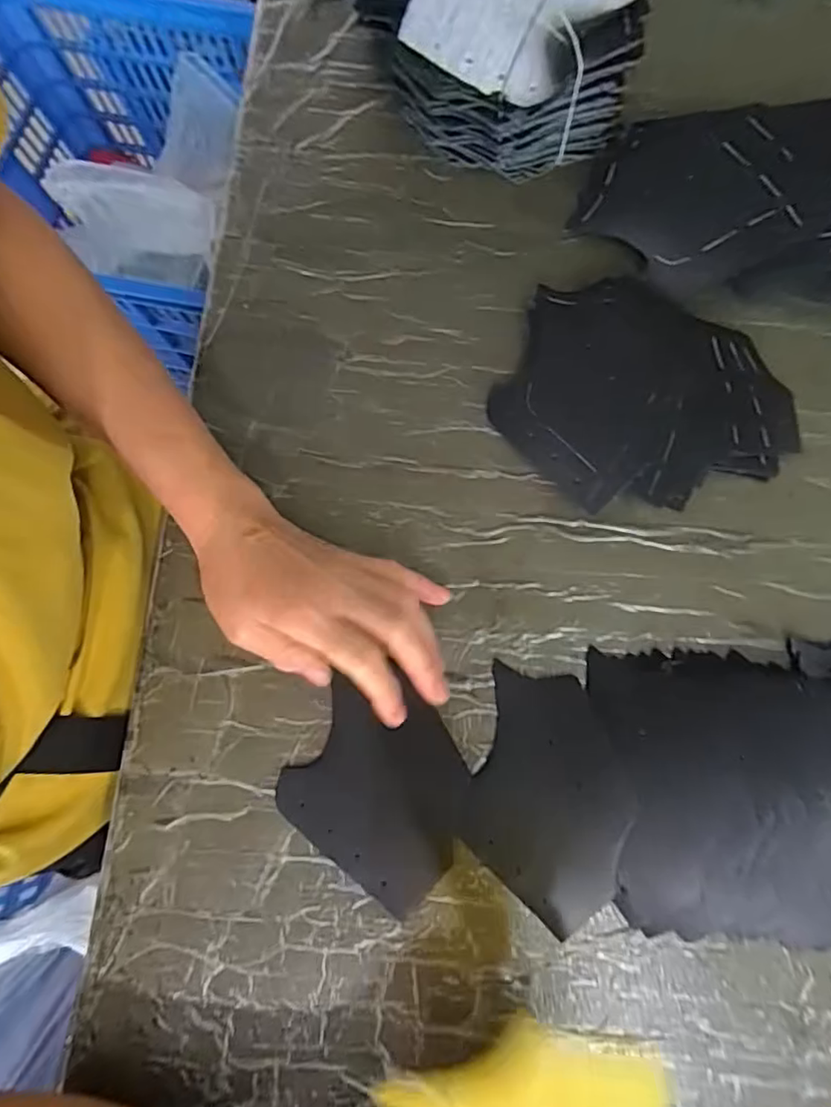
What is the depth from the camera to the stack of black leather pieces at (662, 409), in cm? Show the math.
Edge pixels: (485, 409), (796, 409)
Actual size parallel to the image plane: about 20.1 cm
Size in the image = 796 - 485 = 311 px
Focal length: about 570 px
Depth = focal length * actual size / size in the image = 570 * 20.1 / 311 = 36.8 cm
